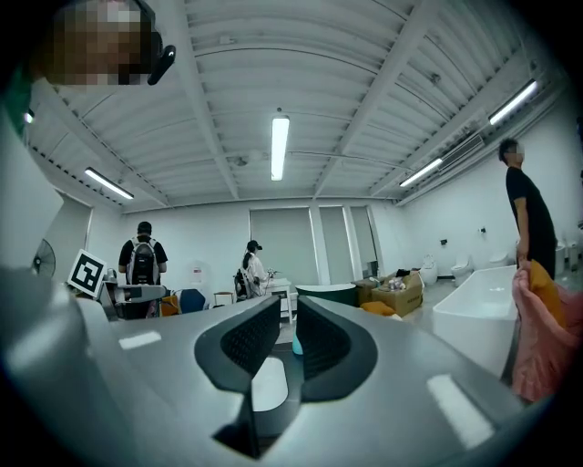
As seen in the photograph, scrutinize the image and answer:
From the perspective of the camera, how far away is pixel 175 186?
2.466 metres

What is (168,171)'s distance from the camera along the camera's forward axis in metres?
1.971

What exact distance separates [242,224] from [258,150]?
1.902 meters

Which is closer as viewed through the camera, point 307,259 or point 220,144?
point 220,144

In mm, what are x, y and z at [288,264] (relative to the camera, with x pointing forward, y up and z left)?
(3132, -866, -33)

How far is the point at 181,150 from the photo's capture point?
165.4 cm

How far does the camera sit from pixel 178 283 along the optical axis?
2608 millimetres

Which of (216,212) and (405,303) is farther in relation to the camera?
(216,212)

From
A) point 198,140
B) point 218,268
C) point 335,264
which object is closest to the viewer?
point 198,140

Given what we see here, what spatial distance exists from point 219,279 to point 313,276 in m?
2.165

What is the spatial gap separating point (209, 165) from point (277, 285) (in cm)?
246.3

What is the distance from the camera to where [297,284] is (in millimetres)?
3036

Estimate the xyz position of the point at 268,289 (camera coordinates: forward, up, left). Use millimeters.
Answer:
(2350, -1116, 335)

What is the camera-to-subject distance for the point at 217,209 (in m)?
3.208

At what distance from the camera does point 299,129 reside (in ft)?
5.559

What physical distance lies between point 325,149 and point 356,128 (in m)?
0.678

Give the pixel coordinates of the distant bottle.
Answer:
(297,346)

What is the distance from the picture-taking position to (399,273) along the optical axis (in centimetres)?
207.8
